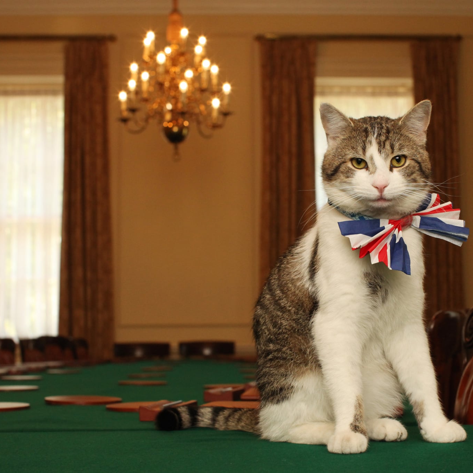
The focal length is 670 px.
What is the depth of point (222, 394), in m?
1.861
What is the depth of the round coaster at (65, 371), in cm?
331.4
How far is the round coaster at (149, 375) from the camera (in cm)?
302.5
